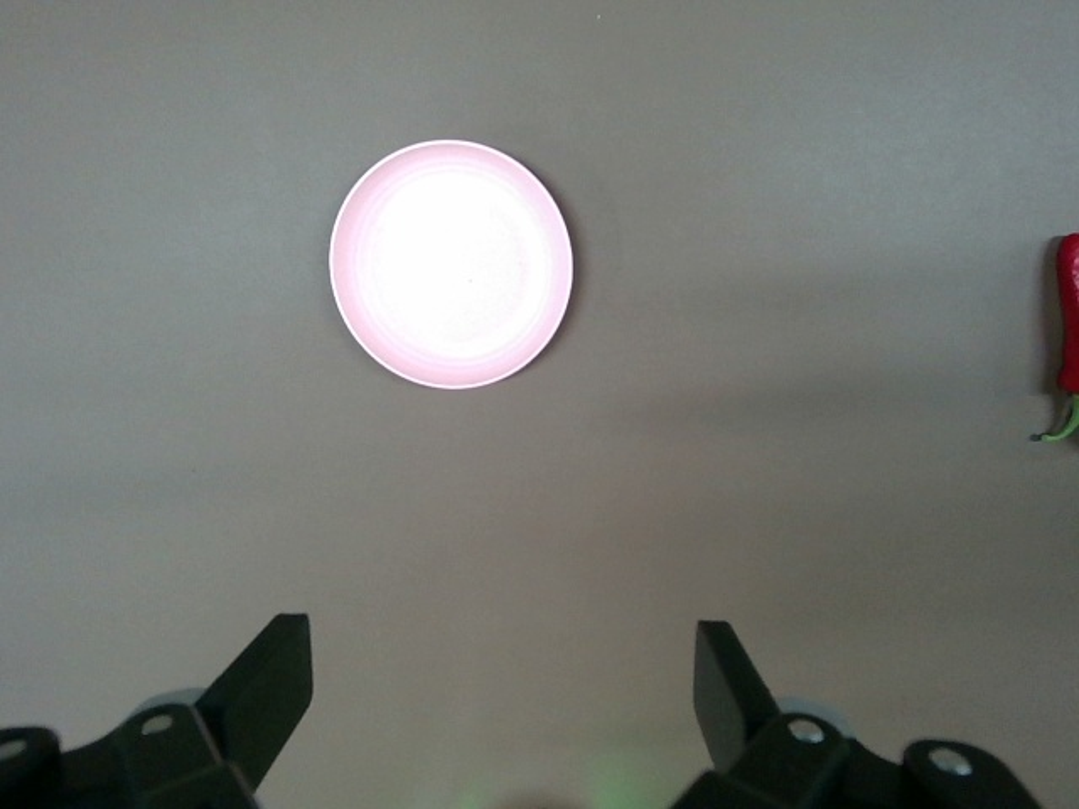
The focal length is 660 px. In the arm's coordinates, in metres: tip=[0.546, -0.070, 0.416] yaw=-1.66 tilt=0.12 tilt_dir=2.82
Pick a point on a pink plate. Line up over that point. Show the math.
Pink plate: pixel (450, 257)
Where the gripper would land: (545, 387)
Error right in the image ≈ -0.076 m
Error up in the image ≈ 0.114 m
Image right, in the arm's axes = (cos(yaw), sin(yaw)) = (cos(-1.66), sin(-1.66)) = (-0.089, -0.996)
Image up, in the arm's axes = (-sin(yaw), cos(yaw)) = (0.996, -0.089)
Move = error right * image right + error up * image up = -0.076 * (-0.089, -0.996) + 0.114 * (0.996, -0.089) = (0.120, 0.066) m
Goal = tip + move = (0.546, -0.070) + (0.120, 0.066) = (0.666, -0.004) m
Distance to move = sqrt(0.120^2 + 0.066^2) = 0.137 m
Already lined up (within 0.02 m)? 0.137 >= 0.02, so no
